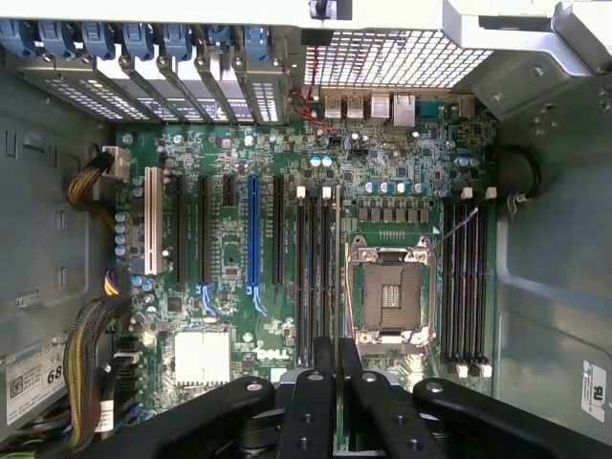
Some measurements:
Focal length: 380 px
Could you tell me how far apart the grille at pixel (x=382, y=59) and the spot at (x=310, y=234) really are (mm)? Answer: roughly 143 mm
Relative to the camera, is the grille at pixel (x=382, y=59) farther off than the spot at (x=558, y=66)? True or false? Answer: true
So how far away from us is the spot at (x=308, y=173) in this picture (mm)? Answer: Somewhere near 316 mm.
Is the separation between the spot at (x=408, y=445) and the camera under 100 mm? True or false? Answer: true
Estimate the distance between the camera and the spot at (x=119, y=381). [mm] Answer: The depth is 303 mm.
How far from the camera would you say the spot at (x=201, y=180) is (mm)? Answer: Close to 303 mm.
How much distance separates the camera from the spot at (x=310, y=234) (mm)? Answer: Its depth is about 314 mm.
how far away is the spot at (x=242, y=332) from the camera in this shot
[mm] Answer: I'd estimate 317 mm.
